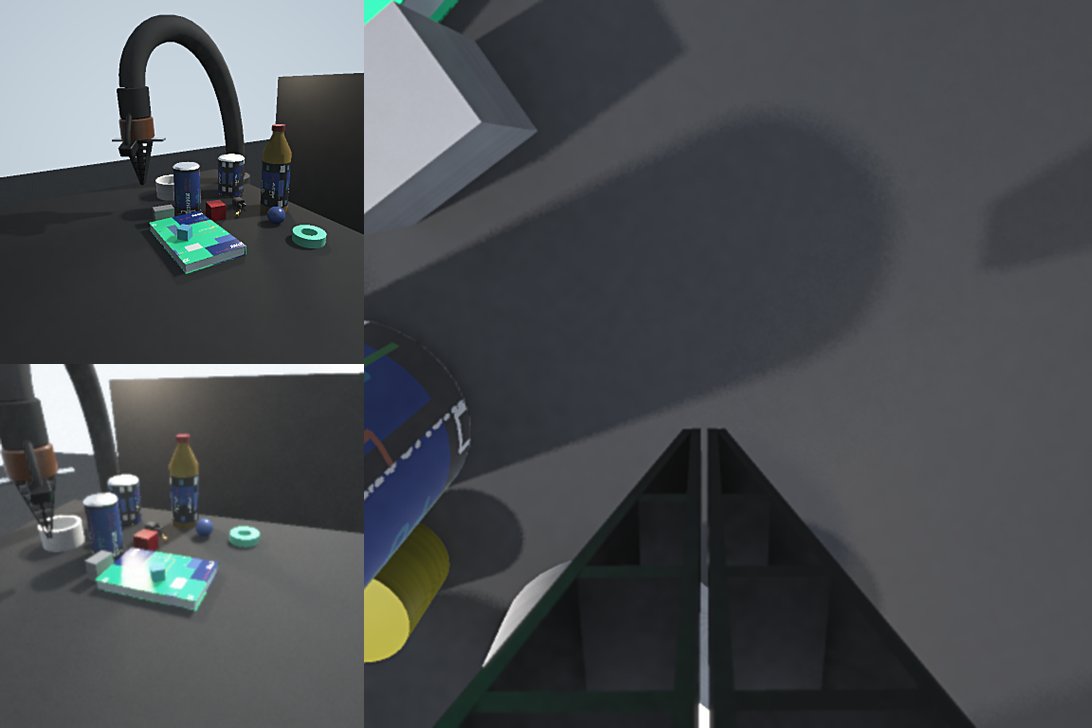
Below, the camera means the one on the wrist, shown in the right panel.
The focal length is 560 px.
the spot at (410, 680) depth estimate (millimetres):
218
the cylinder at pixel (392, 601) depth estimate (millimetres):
170
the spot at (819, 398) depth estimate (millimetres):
181
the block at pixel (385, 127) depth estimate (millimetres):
114
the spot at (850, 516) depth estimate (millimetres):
196
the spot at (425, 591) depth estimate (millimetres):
182
